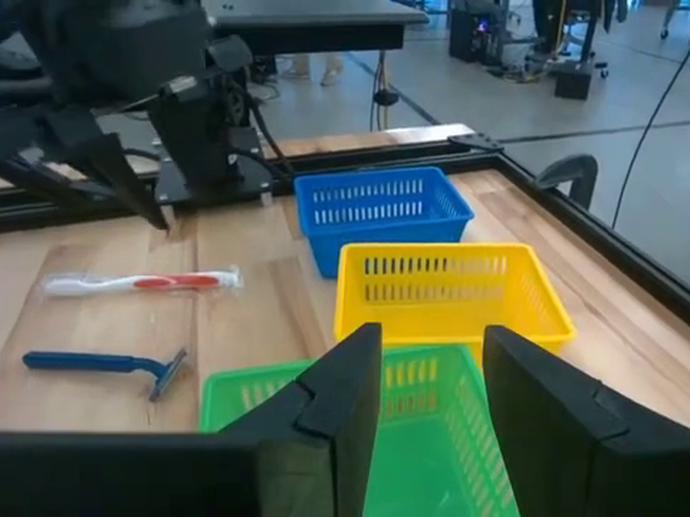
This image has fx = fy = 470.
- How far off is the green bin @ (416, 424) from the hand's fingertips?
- About 20.9 cm from the green bin @ (416, 424).
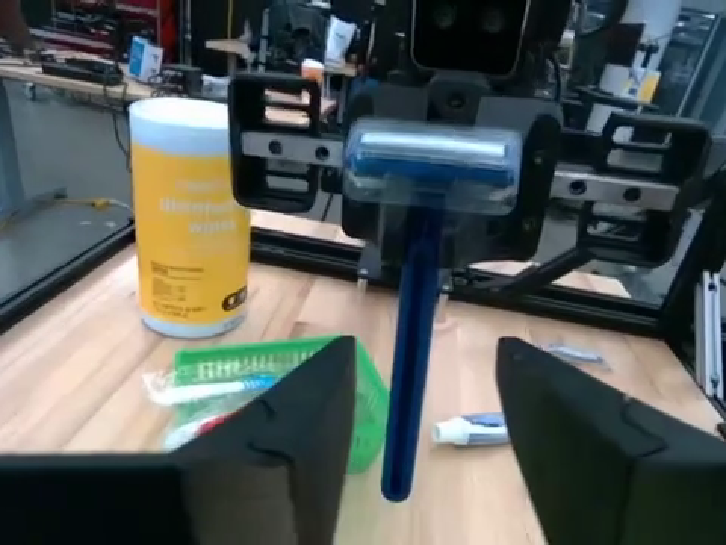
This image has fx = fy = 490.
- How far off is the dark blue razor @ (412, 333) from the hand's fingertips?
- About 1.9 cm from the dark blue razor @ (412, 333).
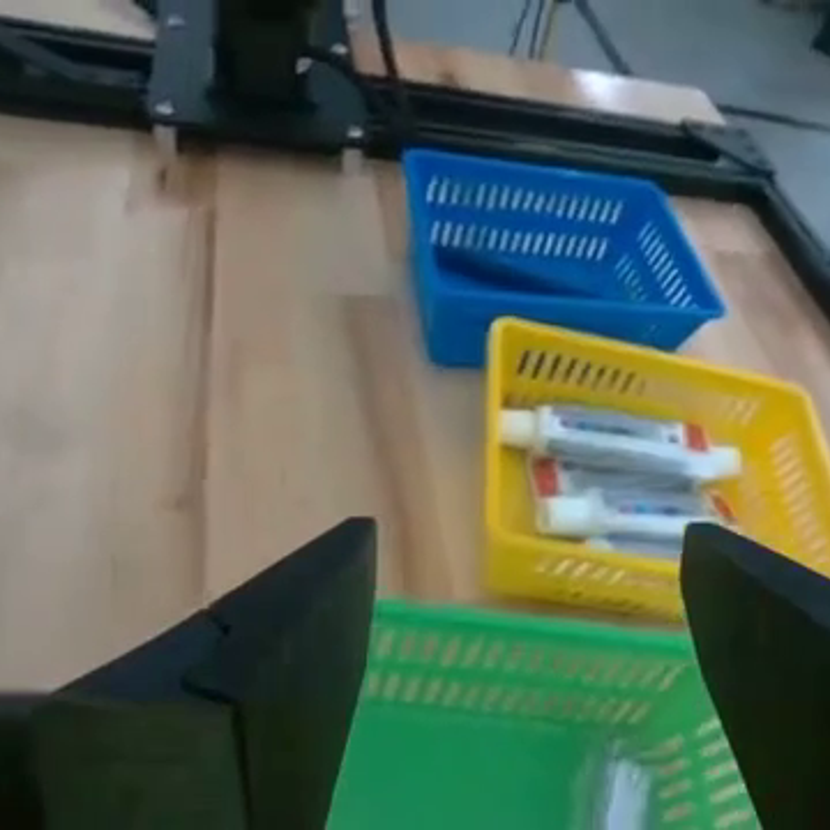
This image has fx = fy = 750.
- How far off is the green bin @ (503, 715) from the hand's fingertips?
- About 18.0 cm from the green bin @ (503, 715).
